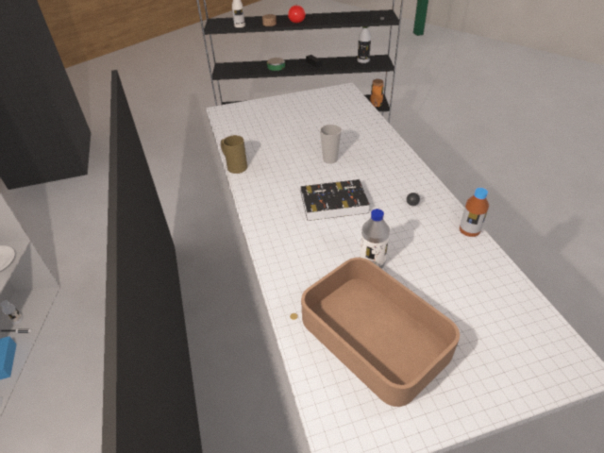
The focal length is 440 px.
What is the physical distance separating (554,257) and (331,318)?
60.88 inches

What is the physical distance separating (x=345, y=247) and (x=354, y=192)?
0.202 metres

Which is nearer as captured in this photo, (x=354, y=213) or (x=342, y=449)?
(x=342, y=449)

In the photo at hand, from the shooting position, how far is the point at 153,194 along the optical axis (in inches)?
71.23

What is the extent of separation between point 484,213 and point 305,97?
948mm

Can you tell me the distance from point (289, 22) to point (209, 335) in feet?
4.694

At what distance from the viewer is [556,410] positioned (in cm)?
86.3

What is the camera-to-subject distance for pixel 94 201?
8.218ft

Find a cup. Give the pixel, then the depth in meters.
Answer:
(330, 142), 1.401 meters

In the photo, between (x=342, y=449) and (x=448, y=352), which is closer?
(x=342, y=449)

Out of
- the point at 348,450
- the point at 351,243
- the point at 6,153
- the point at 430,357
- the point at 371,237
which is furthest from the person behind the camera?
the point at 6,153

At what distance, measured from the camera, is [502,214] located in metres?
2.310

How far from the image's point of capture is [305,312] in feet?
3.154

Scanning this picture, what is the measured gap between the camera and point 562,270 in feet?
6.635

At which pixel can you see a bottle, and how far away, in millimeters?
[375,239], 1042 millimeters

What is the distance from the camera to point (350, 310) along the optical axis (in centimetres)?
103.0

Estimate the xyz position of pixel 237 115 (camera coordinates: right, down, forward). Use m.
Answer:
(-0.251, -0.430, 1.722)

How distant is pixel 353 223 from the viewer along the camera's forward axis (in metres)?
1.251

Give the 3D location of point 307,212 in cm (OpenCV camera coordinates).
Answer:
(1.5, -3.8, 124.2)

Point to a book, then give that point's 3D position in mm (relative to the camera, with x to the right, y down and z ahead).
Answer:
[334, 200], at (94, -75, 1277)

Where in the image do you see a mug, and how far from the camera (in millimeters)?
(234,154), 1391 millimeters
